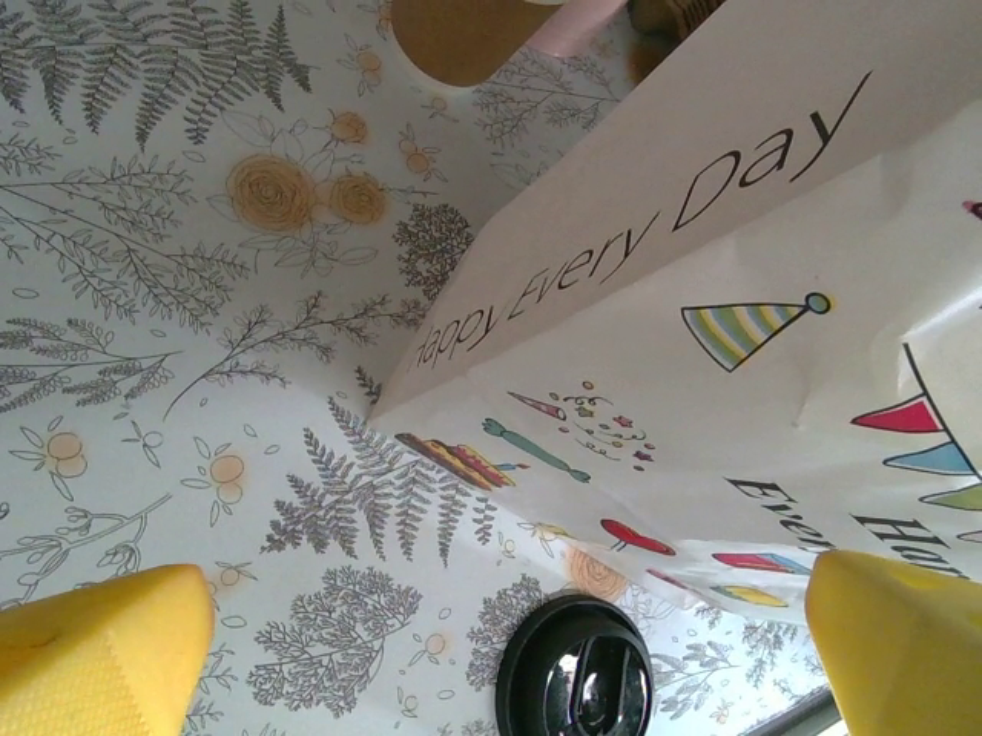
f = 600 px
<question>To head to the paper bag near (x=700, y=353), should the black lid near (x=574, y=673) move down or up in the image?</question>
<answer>up</answer>
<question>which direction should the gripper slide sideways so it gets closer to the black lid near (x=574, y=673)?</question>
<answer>right</answer>
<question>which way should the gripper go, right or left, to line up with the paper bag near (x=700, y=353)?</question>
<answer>right</answer>
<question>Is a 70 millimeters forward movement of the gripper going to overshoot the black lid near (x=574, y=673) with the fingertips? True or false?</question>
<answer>false</answer>
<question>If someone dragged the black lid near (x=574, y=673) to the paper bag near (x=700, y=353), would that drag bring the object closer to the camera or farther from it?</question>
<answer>closer</answer>
